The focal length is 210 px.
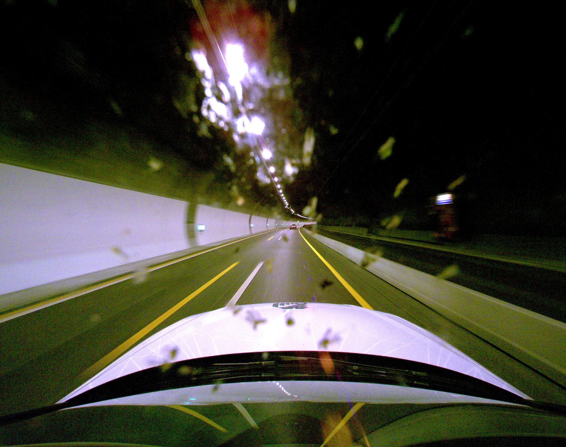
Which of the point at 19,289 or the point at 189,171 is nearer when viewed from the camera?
the point at 19,289

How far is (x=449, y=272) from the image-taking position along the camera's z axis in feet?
20.5

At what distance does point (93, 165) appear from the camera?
6.93 meters

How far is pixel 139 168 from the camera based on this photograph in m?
8.82

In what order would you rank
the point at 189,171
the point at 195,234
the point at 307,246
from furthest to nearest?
the point at 195,234 → the point at 307,246 → the point at 189,171

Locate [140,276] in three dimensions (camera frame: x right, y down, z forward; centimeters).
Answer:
(-444, 162, 640)

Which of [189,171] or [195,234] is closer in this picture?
[189,171]

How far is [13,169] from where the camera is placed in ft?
16.7

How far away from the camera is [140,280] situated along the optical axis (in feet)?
19.3

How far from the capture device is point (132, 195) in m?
8.97

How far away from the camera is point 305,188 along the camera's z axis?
4023cm

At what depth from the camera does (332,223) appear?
54.1 meters

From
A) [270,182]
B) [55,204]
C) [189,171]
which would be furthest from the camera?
[270,182]

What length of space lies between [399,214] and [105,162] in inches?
811

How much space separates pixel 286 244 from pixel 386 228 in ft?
39.7

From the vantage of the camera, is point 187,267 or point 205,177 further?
point 205,177

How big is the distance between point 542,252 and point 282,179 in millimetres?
25321

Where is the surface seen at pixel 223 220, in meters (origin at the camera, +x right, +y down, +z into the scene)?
(-6.47, -0.18, 21.63)

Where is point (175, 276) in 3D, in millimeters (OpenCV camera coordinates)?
(-3300, 1584, 6294)

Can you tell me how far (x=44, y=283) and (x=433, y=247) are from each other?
16.5 metres

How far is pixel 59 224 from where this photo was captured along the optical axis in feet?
20.7

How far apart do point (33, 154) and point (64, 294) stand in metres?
3.62

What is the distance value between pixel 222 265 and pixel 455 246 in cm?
1242
